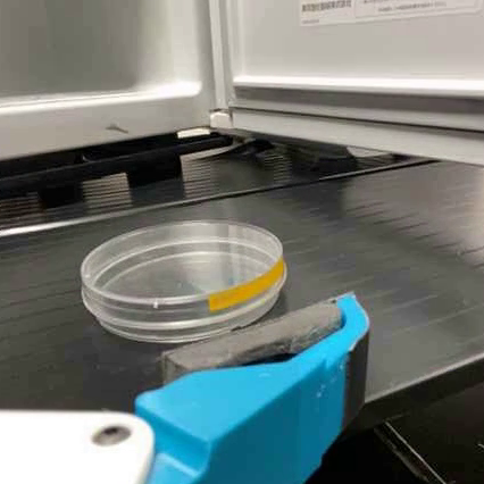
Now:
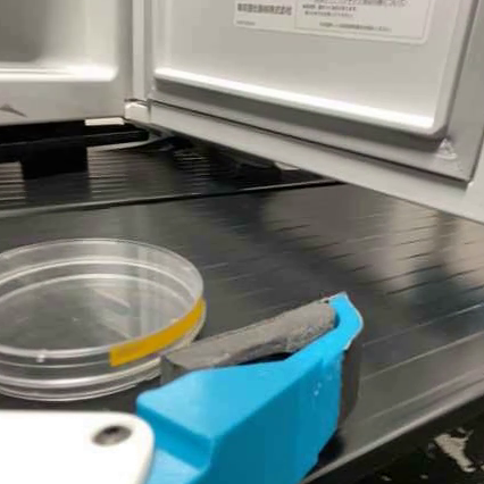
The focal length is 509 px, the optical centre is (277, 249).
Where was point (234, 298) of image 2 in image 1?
[314, 264]
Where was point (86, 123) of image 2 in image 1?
[179, 135]
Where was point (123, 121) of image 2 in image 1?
[209, 130]
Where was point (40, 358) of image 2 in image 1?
[155, 305]
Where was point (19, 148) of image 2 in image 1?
[124, 160]
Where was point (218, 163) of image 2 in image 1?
[297, 159]
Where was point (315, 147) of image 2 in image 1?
[384, 126]
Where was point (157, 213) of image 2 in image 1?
[243, 203]
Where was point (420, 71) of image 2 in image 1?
[478, 37]
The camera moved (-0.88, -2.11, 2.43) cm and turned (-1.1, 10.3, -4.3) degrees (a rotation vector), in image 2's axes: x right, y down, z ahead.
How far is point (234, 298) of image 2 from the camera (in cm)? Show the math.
In image 1: (314, 264)
Lens distortion: small
Without the rotation = (314, 264) rotated by (1.1, -10.3, 4.3) degrees = (221, 254)
Parallax in y = 254 - 298 = -44 px
Pixels from centre = 254 - 249 = 5 px
Depth = (focal length * move down - pixels from centre * move ahead) / parallax = (509 * (-2.11) - 5 * 2.43) / (-44) = (-1073.99 - 12.15) / (-44) = -1086.14 / (-44) = 24.7 cm
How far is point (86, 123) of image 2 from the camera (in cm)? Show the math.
In image 1: (179, 135)
Lens distortion: small
Without the rotation = (179, 135) rotated by (1.1, -10.3, 4.3) degrees = (89, 107)
Parallax in y = 107 - 123 = -16 px
Pixels from centre = 107 - 249 = -142 px
Depth = (focal length * move down - pixels from centre * move ahead) / parallax = (509 * (-2.11) - (-142) * 2.43) / (-16) = (-1073.99 - (-345.06)) / (-16) = -728.93 / (-16) = 45.6 cm
